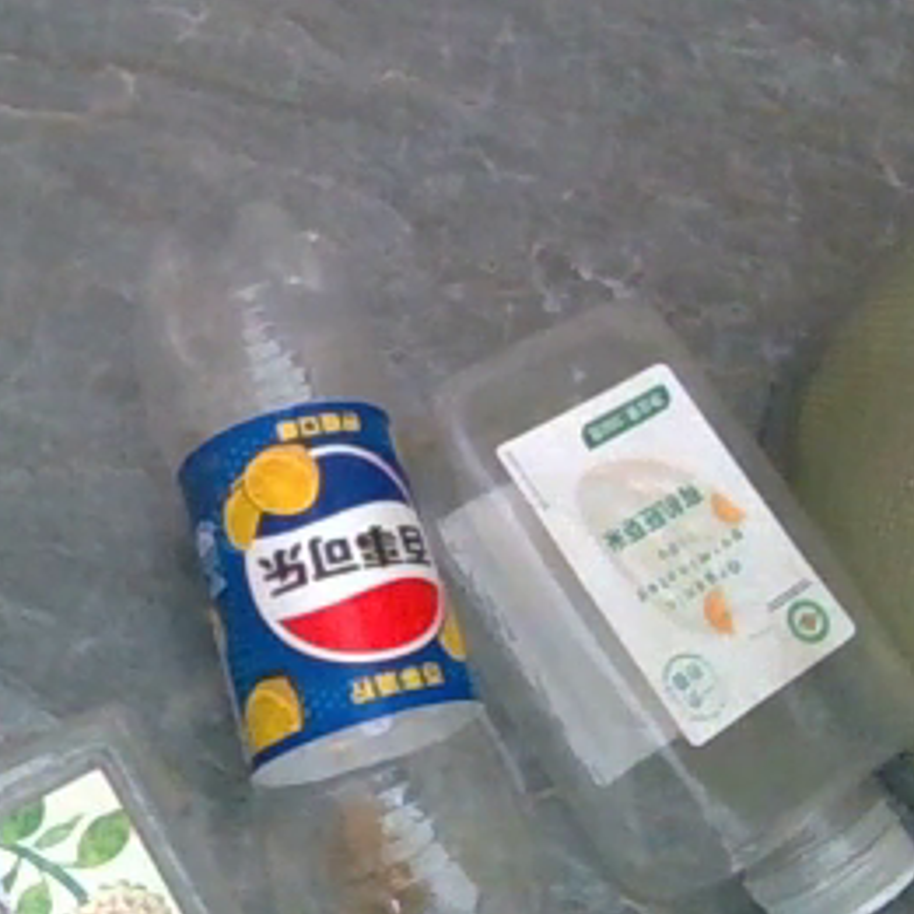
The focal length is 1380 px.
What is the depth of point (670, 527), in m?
0.354
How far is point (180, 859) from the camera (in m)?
0.279
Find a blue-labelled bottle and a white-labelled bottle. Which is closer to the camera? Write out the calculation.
Blue-labelled bottle: at (341, 611), depth ≈ 31.0 cm
White-labelled bottle: at (670, 611), depth ≈ 34.2 cm
Compare the depths: 31.0 < 34.2
Answer: blue-labelled bottle
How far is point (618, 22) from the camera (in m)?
0.521
